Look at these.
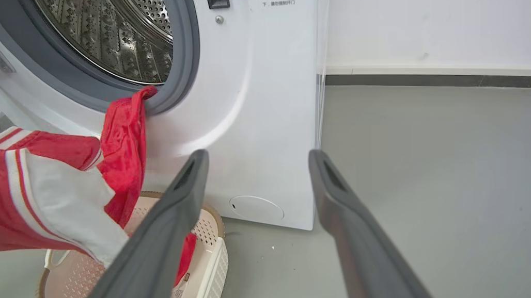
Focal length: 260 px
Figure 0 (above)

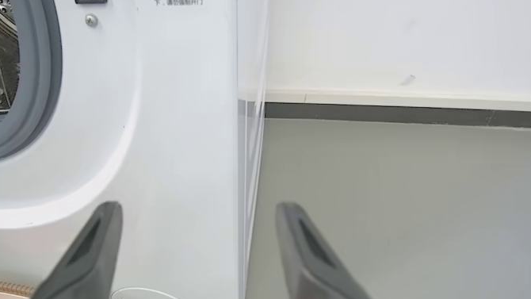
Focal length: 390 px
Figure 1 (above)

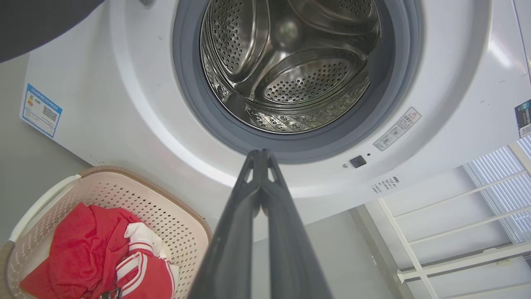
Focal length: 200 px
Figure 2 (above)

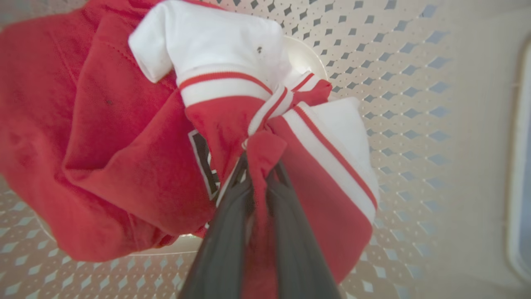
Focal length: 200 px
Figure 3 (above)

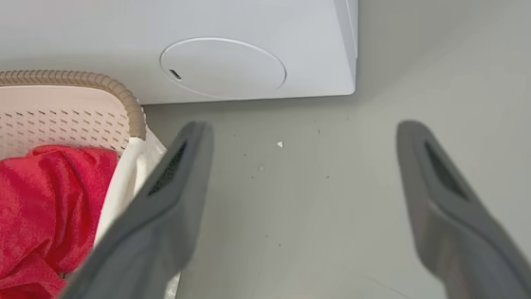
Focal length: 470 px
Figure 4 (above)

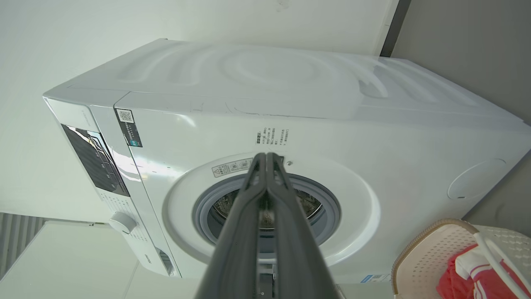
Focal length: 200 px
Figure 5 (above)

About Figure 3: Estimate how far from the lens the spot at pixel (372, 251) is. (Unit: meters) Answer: Approximately 0.130 metres.
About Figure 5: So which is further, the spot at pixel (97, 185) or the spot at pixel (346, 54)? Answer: The spot at pixel (346, 54).
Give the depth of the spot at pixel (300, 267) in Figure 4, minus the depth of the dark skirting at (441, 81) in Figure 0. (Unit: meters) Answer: -0.406 metres.
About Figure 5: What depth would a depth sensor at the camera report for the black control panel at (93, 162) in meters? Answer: Approximately 0.356 metres.
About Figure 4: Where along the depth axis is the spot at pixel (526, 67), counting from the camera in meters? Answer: Approximately 0.430 metres.
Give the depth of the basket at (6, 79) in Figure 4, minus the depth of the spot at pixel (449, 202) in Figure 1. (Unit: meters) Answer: -0.375 metres.
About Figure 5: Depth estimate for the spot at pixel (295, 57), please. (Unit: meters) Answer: Approximately 0.586 metres.
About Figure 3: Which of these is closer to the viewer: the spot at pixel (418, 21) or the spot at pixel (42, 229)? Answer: The spot at pixel (418, 21).
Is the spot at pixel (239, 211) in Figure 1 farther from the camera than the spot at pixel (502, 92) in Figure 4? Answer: No.
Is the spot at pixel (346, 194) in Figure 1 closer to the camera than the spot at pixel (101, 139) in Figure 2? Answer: No.
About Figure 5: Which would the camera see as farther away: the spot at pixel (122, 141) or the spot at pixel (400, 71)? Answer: The spot at pixel (400, 71).
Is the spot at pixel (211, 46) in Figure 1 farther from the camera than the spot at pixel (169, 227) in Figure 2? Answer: No.
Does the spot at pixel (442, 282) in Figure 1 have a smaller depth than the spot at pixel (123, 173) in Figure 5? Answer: No.
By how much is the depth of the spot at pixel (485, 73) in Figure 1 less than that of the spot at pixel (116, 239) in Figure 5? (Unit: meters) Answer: 0.260 metres.
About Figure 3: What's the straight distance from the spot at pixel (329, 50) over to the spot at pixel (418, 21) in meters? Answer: Approximately 0.066 metres.
